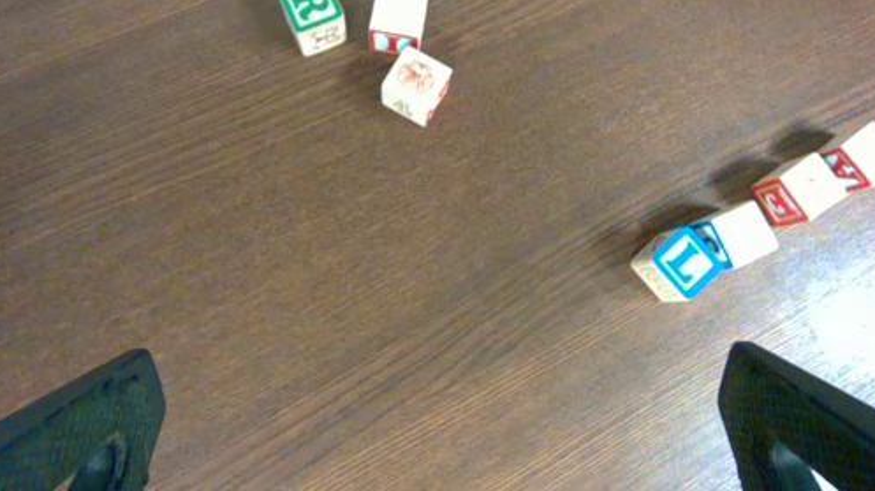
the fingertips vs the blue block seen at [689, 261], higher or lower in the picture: lower
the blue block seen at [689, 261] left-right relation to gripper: right
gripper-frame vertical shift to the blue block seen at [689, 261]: down: 4.2 inches
